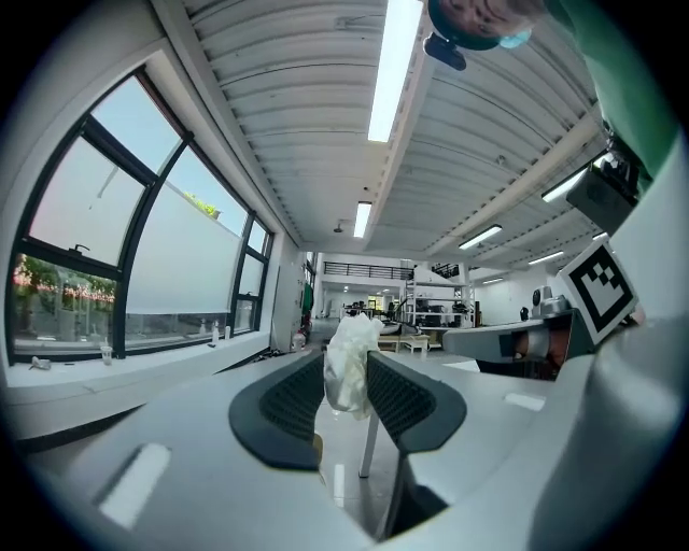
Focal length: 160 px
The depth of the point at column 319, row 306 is 197.2 in.
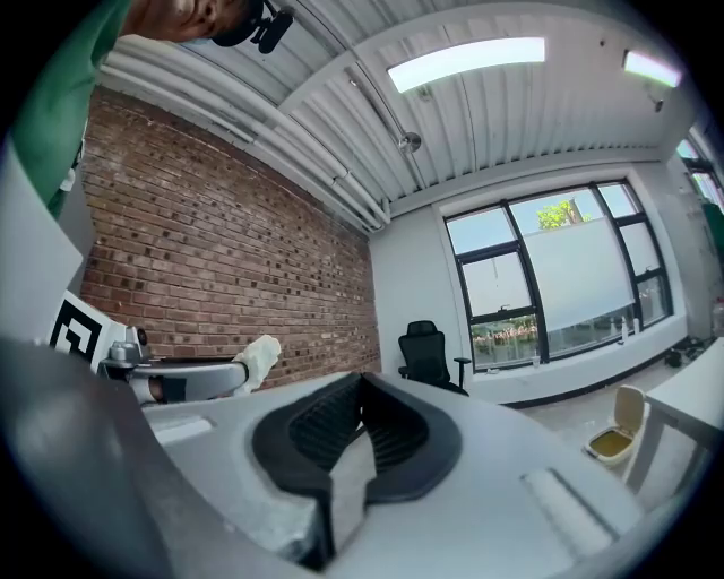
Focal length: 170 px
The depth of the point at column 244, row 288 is 36.8 in.
